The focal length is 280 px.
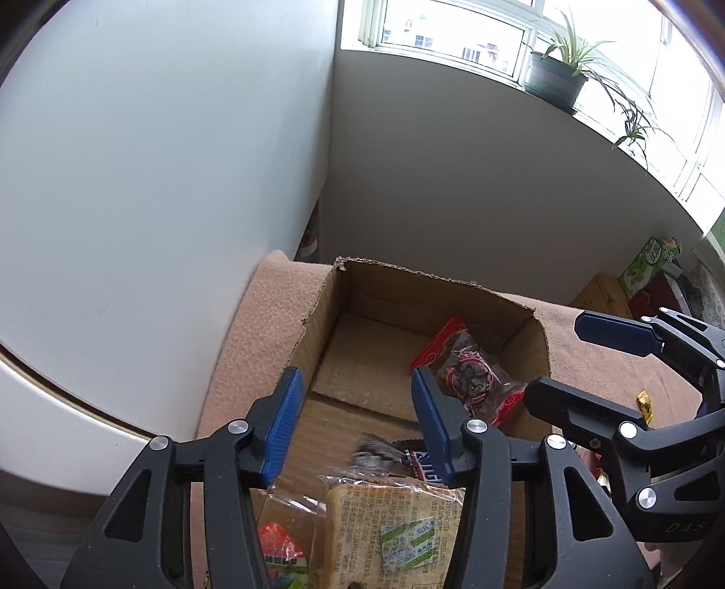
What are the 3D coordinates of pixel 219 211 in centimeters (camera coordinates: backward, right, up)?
(-18.8, -10.5, 6.8)

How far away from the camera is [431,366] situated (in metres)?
0.197

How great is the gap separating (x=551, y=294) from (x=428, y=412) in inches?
39.78

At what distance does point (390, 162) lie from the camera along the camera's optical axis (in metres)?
0.573

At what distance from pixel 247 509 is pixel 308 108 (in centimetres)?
44.9

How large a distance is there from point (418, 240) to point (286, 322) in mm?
588

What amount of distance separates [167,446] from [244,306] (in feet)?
0.632

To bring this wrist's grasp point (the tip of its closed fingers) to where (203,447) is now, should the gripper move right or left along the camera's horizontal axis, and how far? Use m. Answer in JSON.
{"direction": "left", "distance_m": 0.047}

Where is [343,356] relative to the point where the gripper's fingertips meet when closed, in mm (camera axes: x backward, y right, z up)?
(-81, -10, -8)

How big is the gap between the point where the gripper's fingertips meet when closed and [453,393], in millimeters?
88

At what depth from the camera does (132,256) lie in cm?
10.4

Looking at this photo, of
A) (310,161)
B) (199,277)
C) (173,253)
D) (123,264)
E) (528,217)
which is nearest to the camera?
(123,264)

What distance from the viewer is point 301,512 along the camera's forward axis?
140mm

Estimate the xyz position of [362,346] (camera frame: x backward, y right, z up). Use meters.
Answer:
(-0.219, 0.004, -0.036)

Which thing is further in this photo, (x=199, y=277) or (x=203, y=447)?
(x=199, y=277)

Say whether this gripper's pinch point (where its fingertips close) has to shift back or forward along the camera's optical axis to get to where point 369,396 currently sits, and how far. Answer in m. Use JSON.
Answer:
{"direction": "forward", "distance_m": 0.063}

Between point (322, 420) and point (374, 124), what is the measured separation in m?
0.560

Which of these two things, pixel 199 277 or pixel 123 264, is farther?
pixel 199 277

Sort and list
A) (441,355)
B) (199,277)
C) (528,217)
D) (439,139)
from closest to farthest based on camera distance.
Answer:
(199,277) → (441,355) → (439,139) → (528,217)

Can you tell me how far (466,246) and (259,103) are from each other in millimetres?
669

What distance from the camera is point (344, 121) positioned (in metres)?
0.505

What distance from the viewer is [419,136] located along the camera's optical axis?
0.513 metres

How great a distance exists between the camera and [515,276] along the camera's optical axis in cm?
79.7

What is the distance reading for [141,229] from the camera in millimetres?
106

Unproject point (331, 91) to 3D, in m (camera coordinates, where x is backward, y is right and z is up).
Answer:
(-0.445, -0.052, 0.420)

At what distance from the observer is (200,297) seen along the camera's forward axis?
0.591 ft

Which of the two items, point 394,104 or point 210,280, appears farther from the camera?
point 394,104
